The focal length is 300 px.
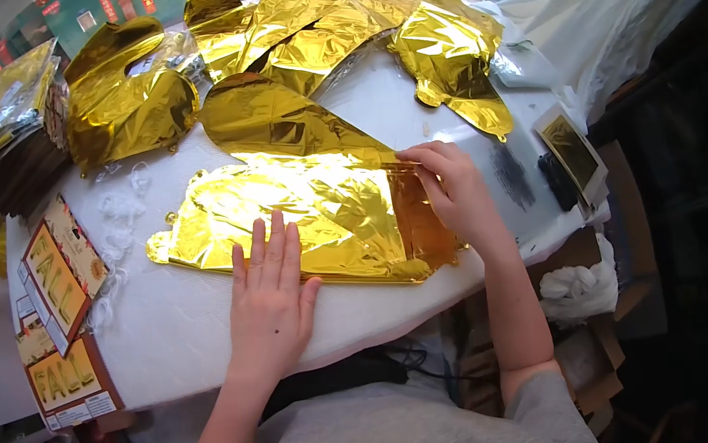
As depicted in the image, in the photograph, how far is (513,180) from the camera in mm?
431

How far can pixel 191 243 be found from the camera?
0.307 meters

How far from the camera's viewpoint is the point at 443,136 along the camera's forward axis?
0.426 meters

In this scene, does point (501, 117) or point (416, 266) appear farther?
point (501, 117)

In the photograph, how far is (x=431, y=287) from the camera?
1.171 feet

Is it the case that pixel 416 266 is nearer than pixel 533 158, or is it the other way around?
pixel 416 266

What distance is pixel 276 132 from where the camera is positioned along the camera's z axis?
363mm

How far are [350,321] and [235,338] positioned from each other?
0.436 ft

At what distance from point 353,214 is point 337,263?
0.216ft

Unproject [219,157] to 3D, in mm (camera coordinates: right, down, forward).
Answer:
(-173, -88, 351)

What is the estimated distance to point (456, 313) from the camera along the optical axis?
95.4 cm

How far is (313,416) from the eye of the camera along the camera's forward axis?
28.0 centimetres

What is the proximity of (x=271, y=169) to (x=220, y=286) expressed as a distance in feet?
0.507

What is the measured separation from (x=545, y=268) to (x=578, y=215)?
23.9 cm

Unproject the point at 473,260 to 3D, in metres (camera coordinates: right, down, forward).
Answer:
(0.162, 0.050, 0.377)

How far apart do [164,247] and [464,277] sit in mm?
384

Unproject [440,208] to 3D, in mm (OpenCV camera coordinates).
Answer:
(93, -15, 310)

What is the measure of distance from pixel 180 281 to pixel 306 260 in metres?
0.157

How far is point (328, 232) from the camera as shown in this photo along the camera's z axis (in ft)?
1.107

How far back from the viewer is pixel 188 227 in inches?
12.30
